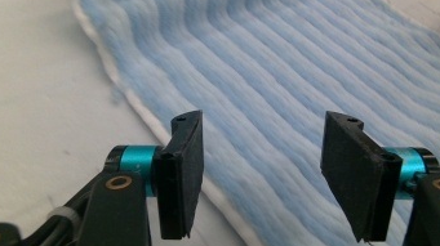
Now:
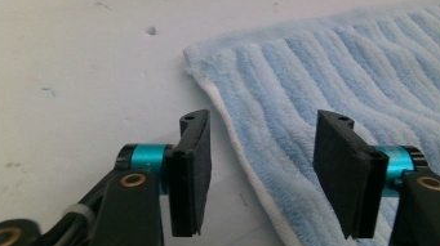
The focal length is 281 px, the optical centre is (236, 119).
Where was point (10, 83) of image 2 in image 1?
out of view
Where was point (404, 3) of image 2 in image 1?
out of view
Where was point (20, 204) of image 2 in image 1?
out of view
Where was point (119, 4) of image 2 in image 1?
out of view
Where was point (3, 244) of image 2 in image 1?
on the gripper
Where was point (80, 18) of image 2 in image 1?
out of view
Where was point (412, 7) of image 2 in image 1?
out of view
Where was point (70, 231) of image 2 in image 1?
on the gripper
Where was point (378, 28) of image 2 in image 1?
out of view
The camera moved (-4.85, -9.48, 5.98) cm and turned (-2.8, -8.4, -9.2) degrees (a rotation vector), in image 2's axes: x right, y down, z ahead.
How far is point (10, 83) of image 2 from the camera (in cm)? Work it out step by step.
In image 1: out of view, so can't triangulate
Estimated depth ≈ 12.3 cm
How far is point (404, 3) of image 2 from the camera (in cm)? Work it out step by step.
In image 1: out of view, so can't triangulate
Estimated depth ≈ 21.9 cm
